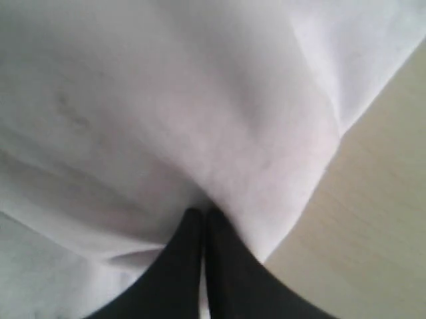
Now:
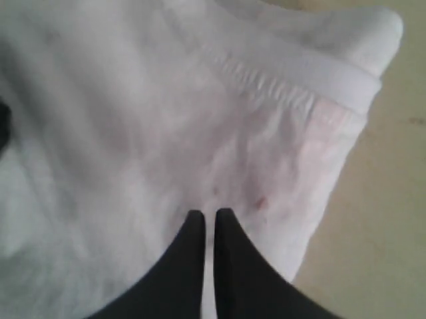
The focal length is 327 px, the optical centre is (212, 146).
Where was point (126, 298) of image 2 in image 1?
on the gripper
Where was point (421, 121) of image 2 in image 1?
out of view
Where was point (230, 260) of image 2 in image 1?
on the gripper
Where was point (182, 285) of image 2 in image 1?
on the gripper
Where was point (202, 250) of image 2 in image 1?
on the gripper
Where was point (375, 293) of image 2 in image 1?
out of view
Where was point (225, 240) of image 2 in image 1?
on the gripper
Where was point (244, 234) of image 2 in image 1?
on the gripper
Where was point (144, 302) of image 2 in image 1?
on the gripper
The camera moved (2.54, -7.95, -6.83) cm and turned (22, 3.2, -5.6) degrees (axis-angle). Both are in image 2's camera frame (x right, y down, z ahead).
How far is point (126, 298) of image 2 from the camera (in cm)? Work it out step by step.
Match in image 1: it moves with the camera, so can't triangulate
Depth by eye ≈ 6.5 cm
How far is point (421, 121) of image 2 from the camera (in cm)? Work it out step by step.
Match in image 1: out of view, so can't triangulate
Depth by eye ≈ 18.5 cm
